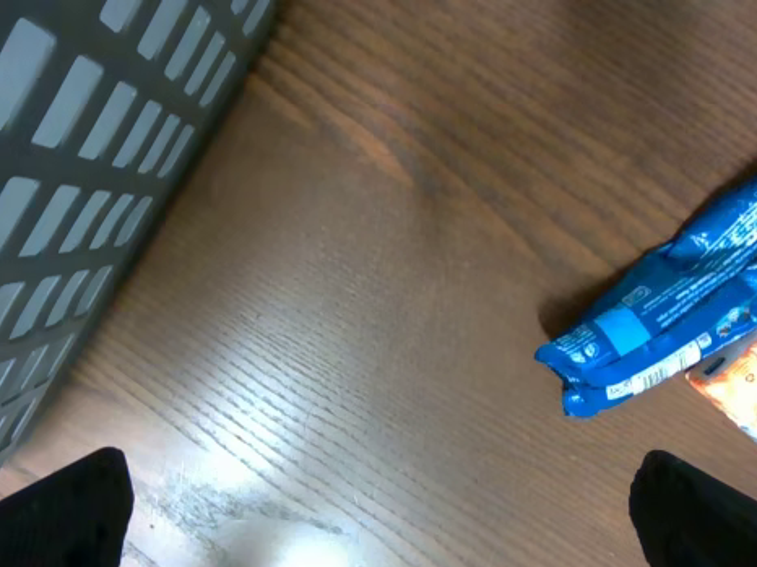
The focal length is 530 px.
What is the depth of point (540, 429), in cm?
28.7
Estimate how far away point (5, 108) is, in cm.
12.2
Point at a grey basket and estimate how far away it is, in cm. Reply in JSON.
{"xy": [39, 104], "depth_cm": 13.2}
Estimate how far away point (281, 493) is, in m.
0.295
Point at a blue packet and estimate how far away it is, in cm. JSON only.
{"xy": [722, 277], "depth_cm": 25.6}
